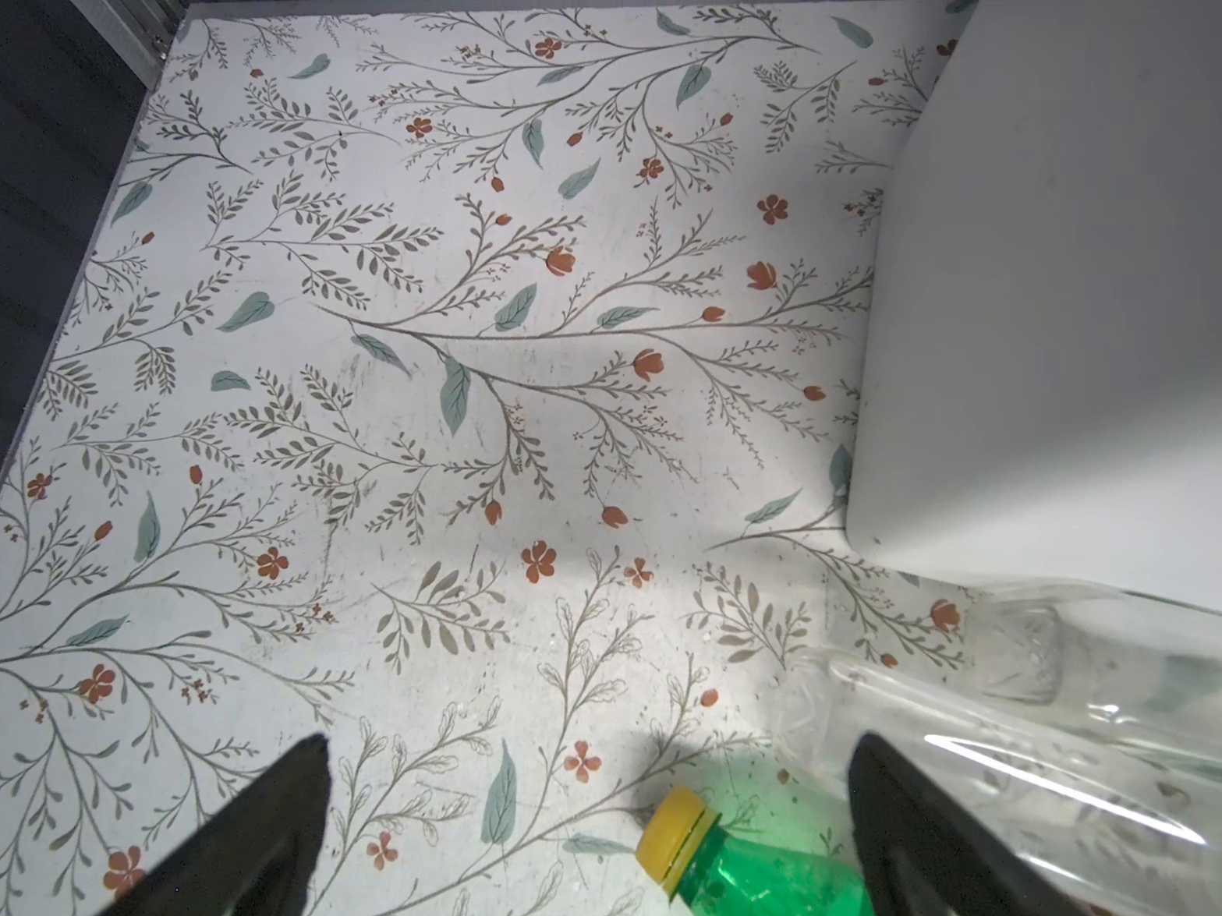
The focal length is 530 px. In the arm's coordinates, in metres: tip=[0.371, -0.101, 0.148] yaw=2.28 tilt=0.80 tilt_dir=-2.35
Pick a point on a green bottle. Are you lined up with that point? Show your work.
Green bottle: at (749, 888)
Where the gripper would land if it went straight down: (608, 710)
Gap right in the picture ≈ 0.046 m
Gap up in the picture ≈ -0.048 m
Picture right, in the arm's axes = (cos(yaw), sin(yaw)) = (cos(2.28), sin(2.28)) = (-0.651, 0.759)
Picture up, in the arm's axes = (-sin(yaw), cos(yaw)) = (-0.759, -0.651)
Move = gap right * picture right + gap up * picture up = 0.046 * (-0.651, 0.759) + (-0.048) * (-0.759, -0.651) = (0.006, 0.066) m
New position = tip + move = (0.371, -0.101) + (0.006, 0.066) = (0.377, -0.035) m
Length of the move = sqrt(0.006^2 + 0.066^2) = 0.066 m
Lined up (within 0.02 m)? 0.066 >= 0.02, so no
